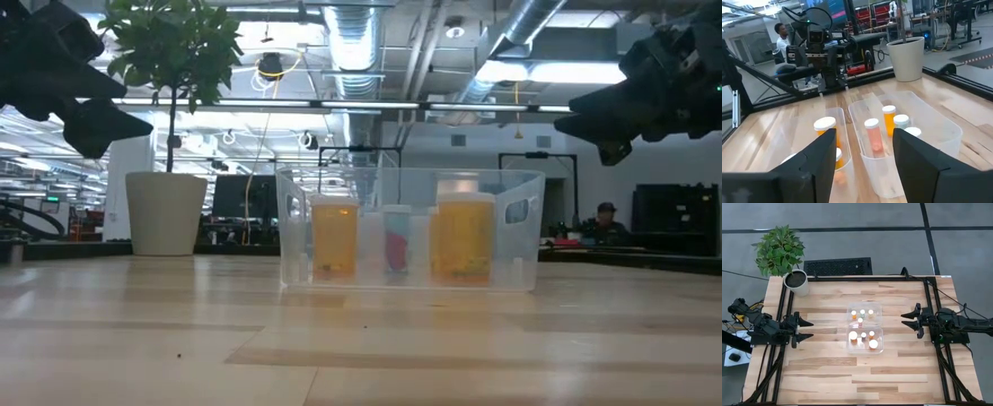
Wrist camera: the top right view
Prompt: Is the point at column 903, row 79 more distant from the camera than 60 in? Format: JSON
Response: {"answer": false}

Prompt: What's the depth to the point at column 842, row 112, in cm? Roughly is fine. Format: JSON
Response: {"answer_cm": 52}

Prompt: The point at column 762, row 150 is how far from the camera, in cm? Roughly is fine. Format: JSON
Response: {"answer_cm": 42}

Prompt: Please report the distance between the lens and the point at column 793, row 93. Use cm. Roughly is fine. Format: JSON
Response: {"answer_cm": 72}

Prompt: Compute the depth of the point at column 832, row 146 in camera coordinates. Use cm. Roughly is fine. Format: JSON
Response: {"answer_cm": 9}

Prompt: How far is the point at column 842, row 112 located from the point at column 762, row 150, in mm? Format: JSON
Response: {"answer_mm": 226}

